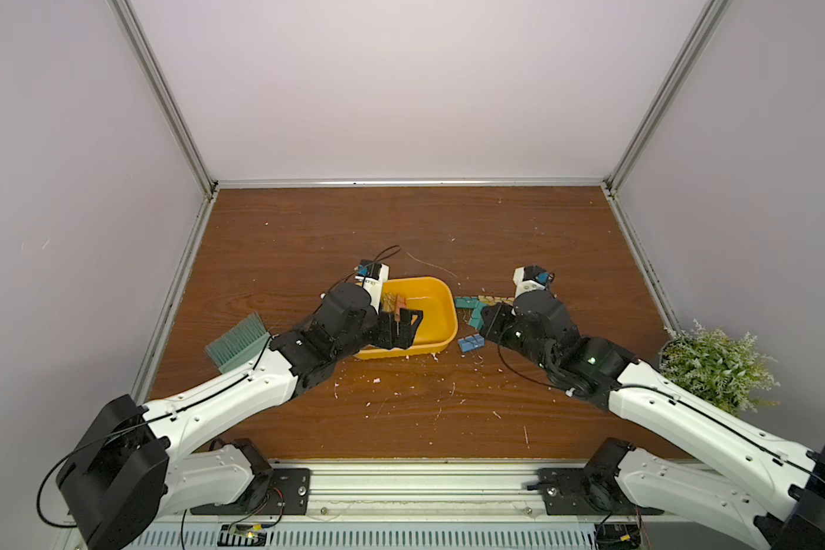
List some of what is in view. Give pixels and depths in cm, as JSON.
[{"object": "aluminium front rail", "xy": [423, 491], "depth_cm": 75.9}]
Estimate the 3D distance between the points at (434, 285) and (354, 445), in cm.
35.1
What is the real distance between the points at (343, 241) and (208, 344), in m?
0.398
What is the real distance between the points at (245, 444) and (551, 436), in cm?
54.4
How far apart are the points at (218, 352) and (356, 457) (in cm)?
36.3
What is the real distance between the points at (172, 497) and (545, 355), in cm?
49.0
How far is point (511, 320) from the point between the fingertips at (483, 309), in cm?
10.7
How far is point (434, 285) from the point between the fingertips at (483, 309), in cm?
15.3
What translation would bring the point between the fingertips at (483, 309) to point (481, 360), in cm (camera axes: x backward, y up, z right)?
-9.0, -12.6, 1.7
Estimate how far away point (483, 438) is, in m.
0.808
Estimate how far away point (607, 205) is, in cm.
119.5
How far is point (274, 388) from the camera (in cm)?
54.0
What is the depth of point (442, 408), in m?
0.841
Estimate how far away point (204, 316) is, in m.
0.986
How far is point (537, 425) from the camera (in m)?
0.821
